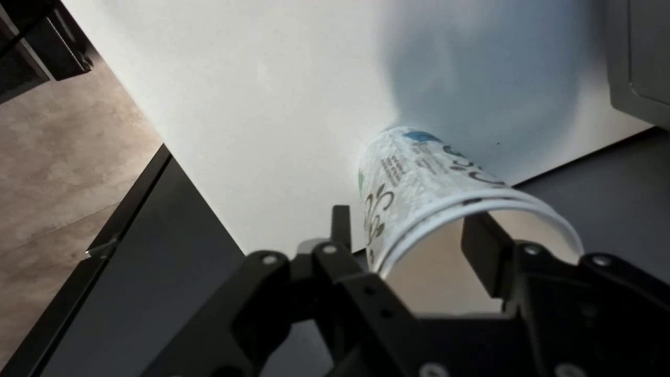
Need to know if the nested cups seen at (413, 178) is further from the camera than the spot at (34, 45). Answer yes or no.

No

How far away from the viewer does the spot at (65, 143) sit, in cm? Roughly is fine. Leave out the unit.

112

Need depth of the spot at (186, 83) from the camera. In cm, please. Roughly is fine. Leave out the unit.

22

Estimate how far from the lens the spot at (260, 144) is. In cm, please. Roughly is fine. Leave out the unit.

24

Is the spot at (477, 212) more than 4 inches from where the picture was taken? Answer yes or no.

Yes

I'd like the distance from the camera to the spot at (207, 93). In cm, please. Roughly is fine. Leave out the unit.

22

